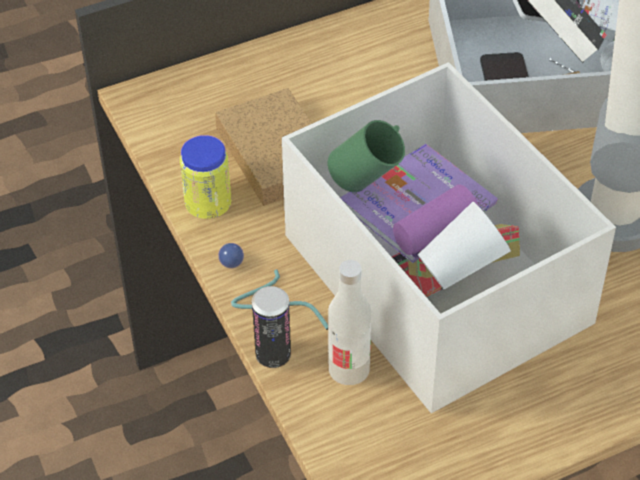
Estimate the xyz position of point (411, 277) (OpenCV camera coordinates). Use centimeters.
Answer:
(13.5, 5.5, 219.6)

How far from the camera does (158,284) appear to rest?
9.924 ft

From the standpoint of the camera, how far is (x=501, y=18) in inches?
105.40

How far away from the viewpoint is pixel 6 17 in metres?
3.956

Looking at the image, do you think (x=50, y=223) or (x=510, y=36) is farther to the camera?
(x=50, y=223)

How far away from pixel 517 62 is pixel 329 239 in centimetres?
60.4

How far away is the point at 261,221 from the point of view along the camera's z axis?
236.9 centimetres

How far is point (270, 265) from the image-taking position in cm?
230.9

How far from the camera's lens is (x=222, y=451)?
10.064 feet

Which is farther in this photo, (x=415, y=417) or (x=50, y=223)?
(x=50, y=223)

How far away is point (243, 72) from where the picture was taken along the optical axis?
8.513 feet

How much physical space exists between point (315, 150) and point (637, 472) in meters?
1.194

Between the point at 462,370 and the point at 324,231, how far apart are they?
0.294 m

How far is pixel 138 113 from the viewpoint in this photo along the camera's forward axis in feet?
8.302

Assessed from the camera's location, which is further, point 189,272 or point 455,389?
point 189,272

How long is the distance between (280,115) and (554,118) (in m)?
0.456

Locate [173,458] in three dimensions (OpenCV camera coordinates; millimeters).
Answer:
(-302, 450, 3057)
